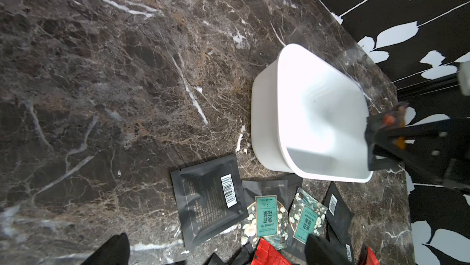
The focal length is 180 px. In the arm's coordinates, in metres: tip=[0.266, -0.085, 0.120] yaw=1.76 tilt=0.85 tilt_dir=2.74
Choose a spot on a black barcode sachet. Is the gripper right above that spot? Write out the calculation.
Black barcode sachet: pixel (208, 200)
Spot straight below the gripper: (166, 215)
Offset right in the picture ≈ 0.046 m
Offset up in the picture ≈ 0.012 m
Picture right, in the arm's axes = (cos(yaw), sin(yaw)) = (cos(1.76), sin(1.76)) = (-0.188, 0.982)
Picture up, in the arm's axes = (-sin(yaw), cos(yaw)) = (-0.982, -0.188)
Move = offset right · picture right + offset up · picture up = 0.046 · (-0.188, 0.982) + 0.012 · (-0.982, -0.188) = (-0.020, 0.043) m
Target = tip + move = (0.266, -0.085) + (-0.020, 0.043) = (0.246, -0.042) m
Distance to move = √((-0.020)² + 0.043²) = 0.047 m
Lined up (within 0.02 m)? 0.047 ≥ 0.02, so no
